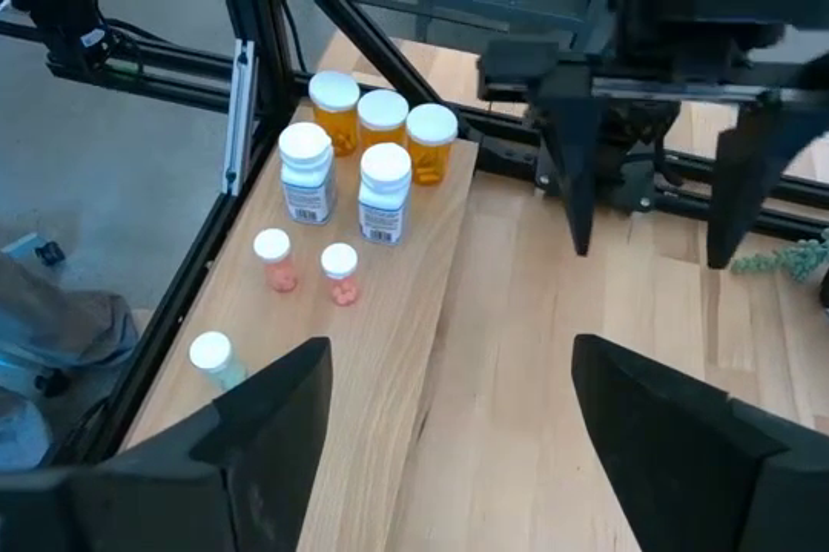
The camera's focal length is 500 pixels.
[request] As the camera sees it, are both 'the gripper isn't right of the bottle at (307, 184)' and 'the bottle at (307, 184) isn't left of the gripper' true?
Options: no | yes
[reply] no
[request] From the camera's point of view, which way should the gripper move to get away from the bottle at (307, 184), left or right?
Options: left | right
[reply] right
